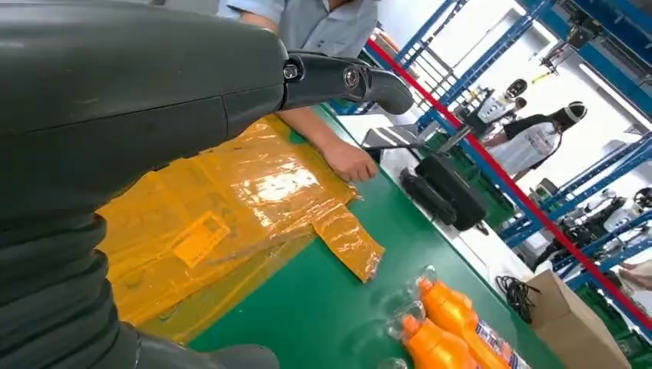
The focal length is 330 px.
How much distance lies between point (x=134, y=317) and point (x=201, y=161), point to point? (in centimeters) 24 centimeters
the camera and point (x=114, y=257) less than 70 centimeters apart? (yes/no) yes
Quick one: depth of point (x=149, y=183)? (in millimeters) 377 millimeters
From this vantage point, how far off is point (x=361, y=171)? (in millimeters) 692 millimeters
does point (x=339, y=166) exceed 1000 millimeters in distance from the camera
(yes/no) no
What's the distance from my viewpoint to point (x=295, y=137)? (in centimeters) 71 centimeters
